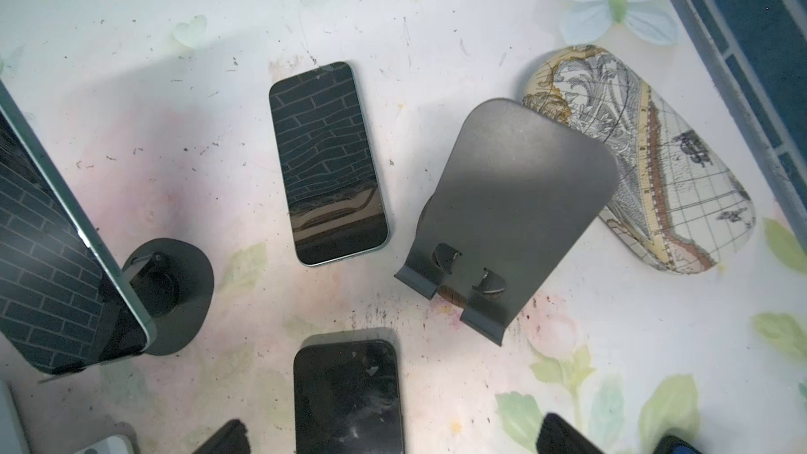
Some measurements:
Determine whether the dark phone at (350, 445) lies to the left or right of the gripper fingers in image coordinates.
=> left
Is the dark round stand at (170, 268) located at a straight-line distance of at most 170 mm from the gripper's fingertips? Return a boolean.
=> false
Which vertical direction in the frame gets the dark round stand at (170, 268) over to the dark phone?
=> down
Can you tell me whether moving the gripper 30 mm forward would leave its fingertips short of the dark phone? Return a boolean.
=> true
